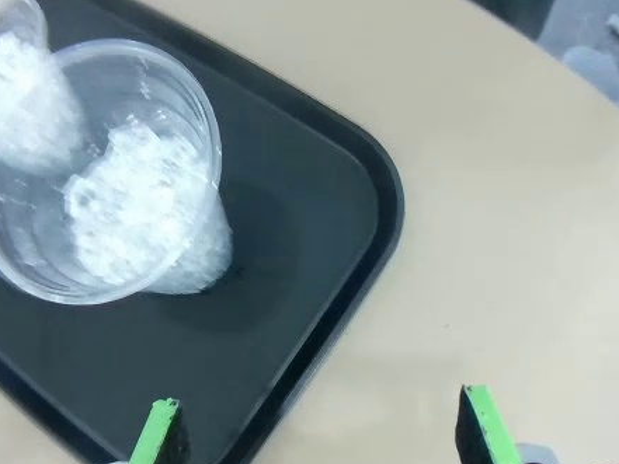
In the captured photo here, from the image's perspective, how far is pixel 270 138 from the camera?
12.41 inches

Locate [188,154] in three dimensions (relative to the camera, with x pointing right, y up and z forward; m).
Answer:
(-0.047, 0.030, 0.191)

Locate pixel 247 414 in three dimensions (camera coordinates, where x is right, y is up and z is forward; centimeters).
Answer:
(-3.5, -10.6, 27.8)

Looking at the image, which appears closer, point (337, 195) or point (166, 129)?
point (166, 129)

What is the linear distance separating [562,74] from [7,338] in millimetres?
437

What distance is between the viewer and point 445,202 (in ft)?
1.02

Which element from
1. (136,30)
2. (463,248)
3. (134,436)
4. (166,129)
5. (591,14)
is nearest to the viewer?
(166,129)

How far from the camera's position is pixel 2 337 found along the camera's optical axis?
0.28 metres

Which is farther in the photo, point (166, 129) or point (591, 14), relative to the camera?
point (591, 14)

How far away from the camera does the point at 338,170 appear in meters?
0.31

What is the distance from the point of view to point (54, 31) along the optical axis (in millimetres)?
327

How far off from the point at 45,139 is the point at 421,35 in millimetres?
271

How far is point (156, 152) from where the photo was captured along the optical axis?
0.20 meters

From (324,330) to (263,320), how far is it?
0.04 meters

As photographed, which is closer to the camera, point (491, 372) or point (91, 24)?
point (491, 372)

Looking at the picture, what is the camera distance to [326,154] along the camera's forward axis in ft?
1.03

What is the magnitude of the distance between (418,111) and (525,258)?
0.392ft

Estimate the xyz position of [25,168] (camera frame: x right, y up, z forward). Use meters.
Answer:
(-0.106, 0.025, 0.167)

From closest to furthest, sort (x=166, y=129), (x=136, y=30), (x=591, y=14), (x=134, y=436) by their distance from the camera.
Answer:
(x=166, y=129)
(x=134, y=436)
(x=136, y=30)
(x=591, y=14)

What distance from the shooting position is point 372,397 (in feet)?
0.94

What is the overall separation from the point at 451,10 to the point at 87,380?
0.36 m

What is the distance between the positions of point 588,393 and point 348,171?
21.9 cm

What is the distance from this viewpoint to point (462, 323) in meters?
0.30
